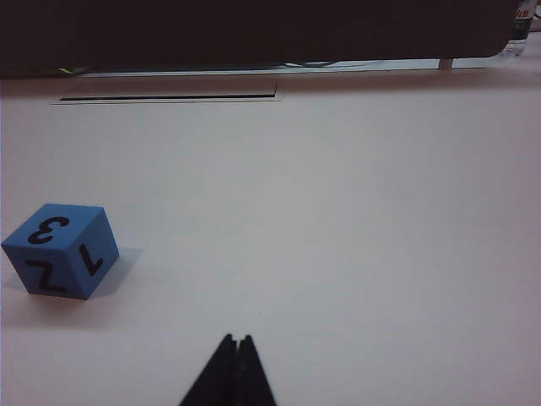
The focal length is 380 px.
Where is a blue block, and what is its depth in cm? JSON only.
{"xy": [62, 249], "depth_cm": 25.4}
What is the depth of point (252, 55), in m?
0.714
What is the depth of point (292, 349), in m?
0.244
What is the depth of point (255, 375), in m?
0.081
